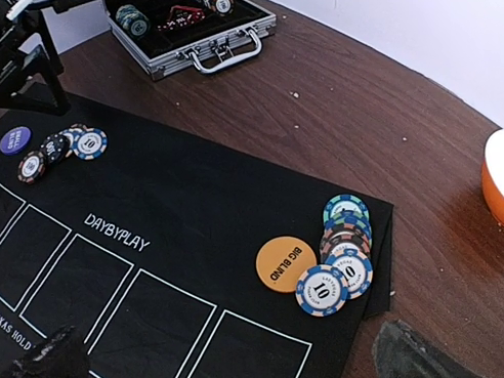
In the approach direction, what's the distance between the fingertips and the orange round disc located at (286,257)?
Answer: 6.0 in
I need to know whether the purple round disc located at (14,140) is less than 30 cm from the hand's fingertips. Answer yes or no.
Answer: no
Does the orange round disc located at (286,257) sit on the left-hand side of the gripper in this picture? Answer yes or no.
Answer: no
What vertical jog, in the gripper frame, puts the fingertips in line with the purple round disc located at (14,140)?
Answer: down 1.5 in
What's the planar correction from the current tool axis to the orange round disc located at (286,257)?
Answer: right 1.8 in, then down 3.5 in
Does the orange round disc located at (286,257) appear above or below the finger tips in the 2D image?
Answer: above
